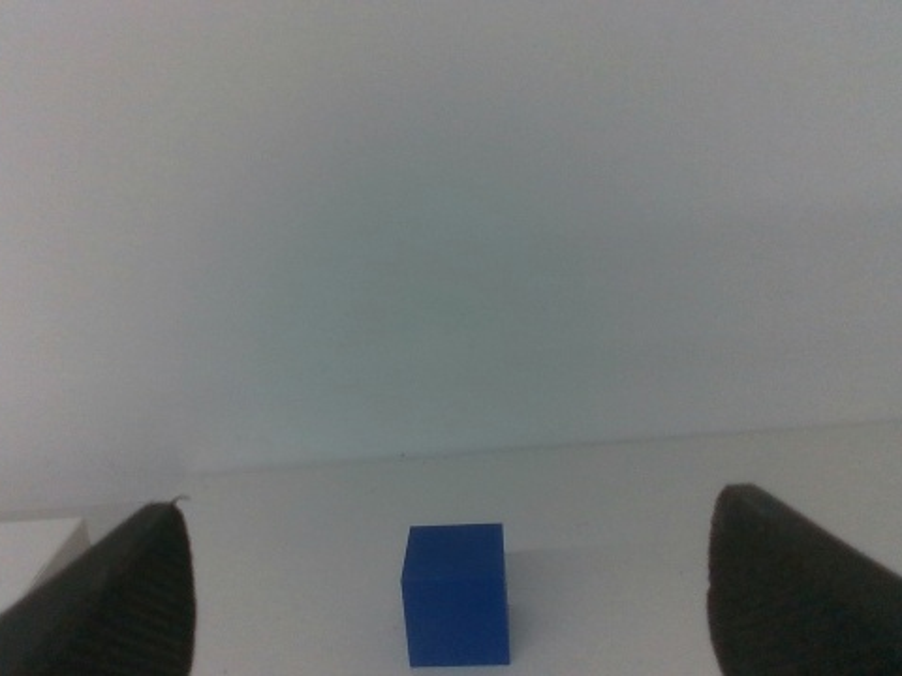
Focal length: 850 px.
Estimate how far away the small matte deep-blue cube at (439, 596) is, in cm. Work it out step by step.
Physical size ≈ 5.0 cm
Endpoints: (403, 598), (506, 593)
Size in pixels = √((506 - 403)² + (598 - 593)²) = 103 px
Depth = focal length · physical size / size in pixels = 850 · 5.0 / 103 = 41.3 cm
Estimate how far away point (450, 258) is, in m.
0.613
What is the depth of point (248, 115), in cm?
58.2
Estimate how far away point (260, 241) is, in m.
0.609
